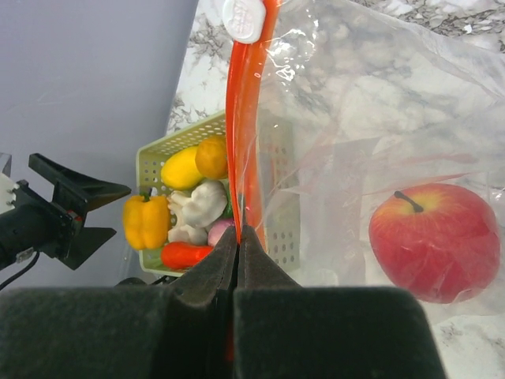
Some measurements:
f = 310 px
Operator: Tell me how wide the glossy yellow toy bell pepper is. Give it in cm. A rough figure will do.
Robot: About 7 cm.
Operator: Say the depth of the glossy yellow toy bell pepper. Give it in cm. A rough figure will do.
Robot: About 48 cm.
